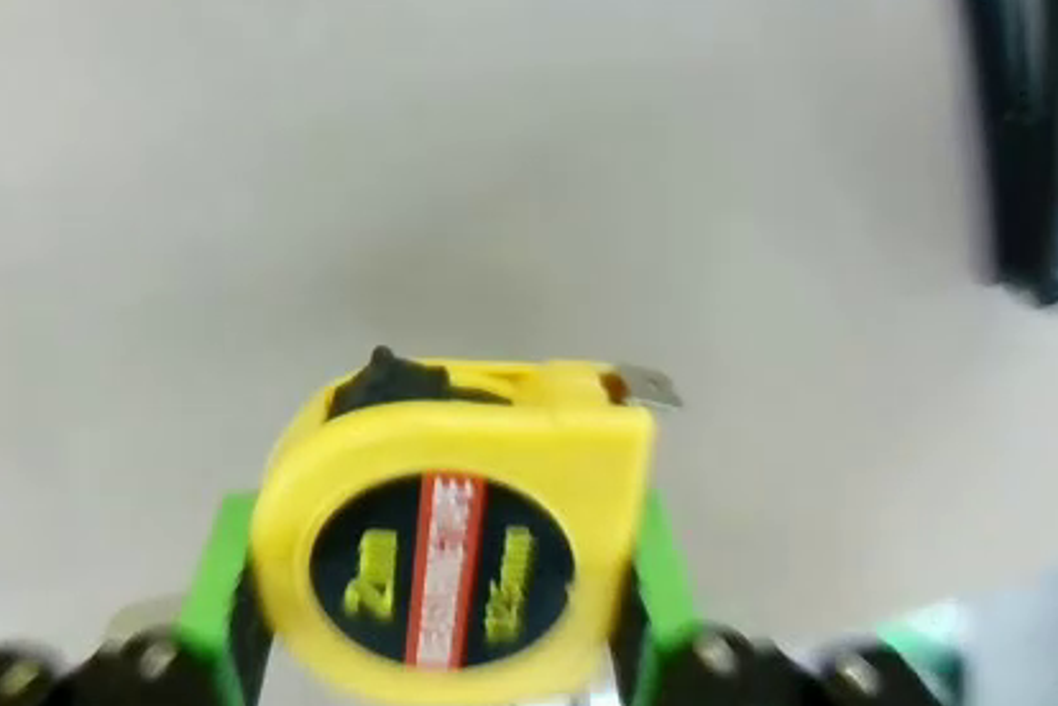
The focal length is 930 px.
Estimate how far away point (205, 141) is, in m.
0.238
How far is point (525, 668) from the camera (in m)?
0.122
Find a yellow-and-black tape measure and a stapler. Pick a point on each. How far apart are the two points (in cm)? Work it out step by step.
Yellow-and-black tape measure: at (451, 533), depth ≈ 11.6 cm
Stapler: at (1046, 98), depth ≈ 20.2 cm
Gap in the image plane ≈ 17.5 cm
Depth gap = 20.2 - 11.6 = 8.6 cm
Straight-line distance = sqrt(gap in the image plane^2 + depth gap^2) = sqrt(17.5^2 + 8.6^2) = 19.5 cm
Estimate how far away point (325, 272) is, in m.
0.252
